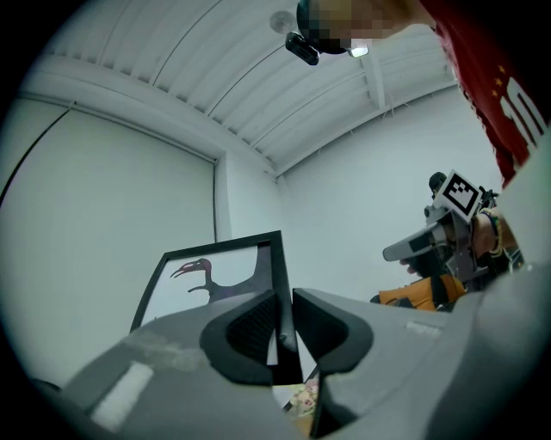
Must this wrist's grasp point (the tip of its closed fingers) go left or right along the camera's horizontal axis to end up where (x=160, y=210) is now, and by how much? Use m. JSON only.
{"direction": "left", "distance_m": 0.779}

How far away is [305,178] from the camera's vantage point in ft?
5.84

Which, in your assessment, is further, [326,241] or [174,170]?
[326,241]

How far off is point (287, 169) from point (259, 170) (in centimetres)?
56.5

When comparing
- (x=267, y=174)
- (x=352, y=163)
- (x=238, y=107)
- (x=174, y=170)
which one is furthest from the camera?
(x=267, y=174)

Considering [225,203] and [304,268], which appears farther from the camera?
[304,268]

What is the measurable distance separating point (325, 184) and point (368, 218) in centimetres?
68.6

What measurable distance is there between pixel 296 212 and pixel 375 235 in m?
1.00

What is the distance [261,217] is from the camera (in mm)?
1238

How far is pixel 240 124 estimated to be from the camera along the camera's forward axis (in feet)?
4.36

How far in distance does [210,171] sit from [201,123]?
50.4 cm

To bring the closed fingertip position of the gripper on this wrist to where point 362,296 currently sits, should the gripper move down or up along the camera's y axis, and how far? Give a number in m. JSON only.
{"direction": "down", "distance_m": 0.732}

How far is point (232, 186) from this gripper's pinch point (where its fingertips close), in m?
1.14

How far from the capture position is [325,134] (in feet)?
4.89

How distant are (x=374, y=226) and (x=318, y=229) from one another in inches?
24.74

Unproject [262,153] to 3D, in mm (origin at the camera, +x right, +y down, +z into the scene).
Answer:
(-225, -1002, 1769)

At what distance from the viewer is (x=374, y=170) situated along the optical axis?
1.25 meters

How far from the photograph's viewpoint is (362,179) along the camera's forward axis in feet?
4.32

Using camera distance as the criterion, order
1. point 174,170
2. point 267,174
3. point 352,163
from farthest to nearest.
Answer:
point 267,174
point 352,163
point 174,170

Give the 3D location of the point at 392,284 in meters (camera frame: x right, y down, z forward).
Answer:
(1.126, 0.626, 0.955)

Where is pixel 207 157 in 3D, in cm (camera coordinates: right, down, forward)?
(-74.1, -67.4, 119.0)

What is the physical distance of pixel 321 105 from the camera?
1210 millimetres

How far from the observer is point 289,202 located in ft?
6.04

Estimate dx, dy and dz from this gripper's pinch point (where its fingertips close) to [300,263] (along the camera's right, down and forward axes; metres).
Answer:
(0.274, 0.456, 1.408)

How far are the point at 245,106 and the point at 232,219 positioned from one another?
128.4 centimetres

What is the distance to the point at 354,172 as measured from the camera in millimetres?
1389

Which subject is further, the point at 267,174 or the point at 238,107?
the point at 267,174
